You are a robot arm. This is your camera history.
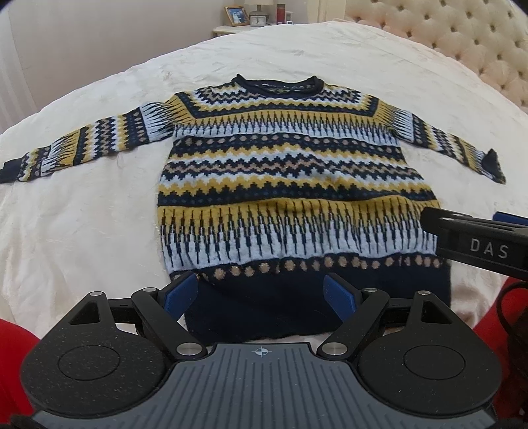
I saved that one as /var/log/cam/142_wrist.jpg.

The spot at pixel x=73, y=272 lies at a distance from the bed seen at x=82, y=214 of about 85 millimeters.
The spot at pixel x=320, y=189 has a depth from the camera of 291 millimeters.
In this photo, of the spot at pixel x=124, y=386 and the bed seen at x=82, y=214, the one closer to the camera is the spot at pixel x=124, y=386.
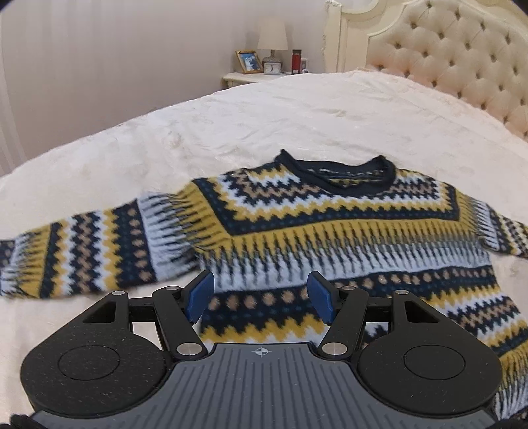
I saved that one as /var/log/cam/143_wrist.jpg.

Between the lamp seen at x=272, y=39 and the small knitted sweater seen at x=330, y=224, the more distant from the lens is the lamp.
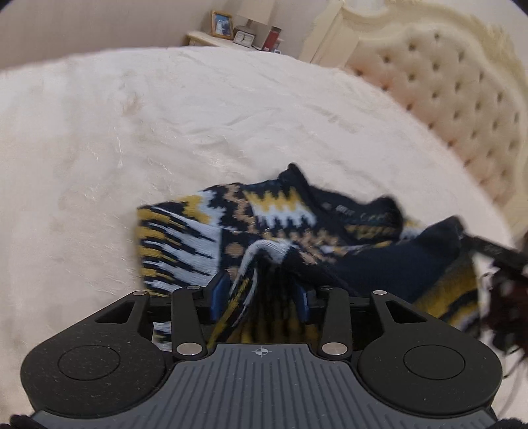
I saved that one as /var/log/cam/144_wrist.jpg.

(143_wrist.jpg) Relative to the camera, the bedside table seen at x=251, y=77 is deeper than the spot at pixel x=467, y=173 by 831 millimeters.
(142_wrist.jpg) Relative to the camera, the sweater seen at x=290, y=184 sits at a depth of 292 millimeters.
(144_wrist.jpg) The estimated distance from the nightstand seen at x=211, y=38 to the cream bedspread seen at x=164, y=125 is 1138 millimeters.
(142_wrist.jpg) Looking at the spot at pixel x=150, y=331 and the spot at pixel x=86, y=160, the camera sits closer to the spot at pixel x=150, y=331.
